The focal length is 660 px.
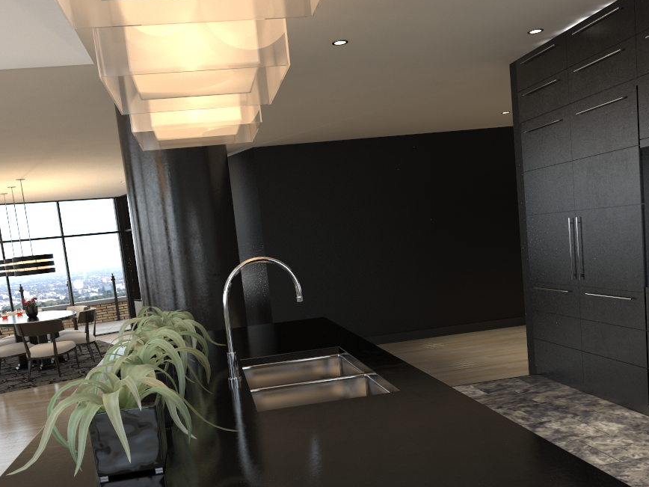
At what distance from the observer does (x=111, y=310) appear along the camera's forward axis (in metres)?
13.4

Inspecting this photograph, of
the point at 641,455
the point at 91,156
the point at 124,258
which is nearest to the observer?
the point at 641,455

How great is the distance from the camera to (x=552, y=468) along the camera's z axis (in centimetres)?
119

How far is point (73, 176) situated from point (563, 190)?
23.4 ft

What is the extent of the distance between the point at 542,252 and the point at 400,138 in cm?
411

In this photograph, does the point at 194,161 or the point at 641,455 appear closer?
the point at 641,455

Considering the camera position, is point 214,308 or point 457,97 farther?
point 457,97

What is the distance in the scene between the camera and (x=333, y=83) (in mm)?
5510

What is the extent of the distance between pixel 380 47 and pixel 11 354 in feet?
23.4

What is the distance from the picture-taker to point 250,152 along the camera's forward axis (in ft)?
28.3

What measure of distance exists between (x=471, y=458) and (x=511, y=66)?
4.72m

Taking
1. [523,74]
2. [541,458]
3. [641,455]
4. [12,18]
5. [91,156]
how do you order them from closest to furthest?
[541,458] → [641,455] → [12,18] → [523,74] → [91,156]

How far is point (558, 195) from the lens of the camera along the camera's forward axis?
4876 millimetres

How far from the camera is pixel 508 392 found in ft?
16.1

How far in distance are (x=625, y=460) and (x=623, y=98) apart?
2115mm

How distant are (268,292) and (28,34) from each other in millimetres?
4937

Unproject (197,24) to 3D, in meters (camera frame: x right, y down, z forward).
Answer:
(-0.36, -0.62, 1.97)

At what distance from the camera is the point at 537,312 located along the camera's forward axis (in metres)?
5.28

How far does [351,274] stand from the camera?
8.80 m

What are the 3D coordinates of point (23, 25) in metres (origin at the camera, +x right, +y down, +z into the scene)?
(-1.83, -1.32, 4.18)

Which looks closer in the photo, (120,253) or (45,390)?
(45,390)

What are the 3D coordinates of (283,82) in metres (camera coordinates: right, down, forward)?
(-0.32, -1.23, 5.30)

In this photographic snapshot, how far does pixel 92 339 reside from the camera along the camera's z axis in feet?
32.3
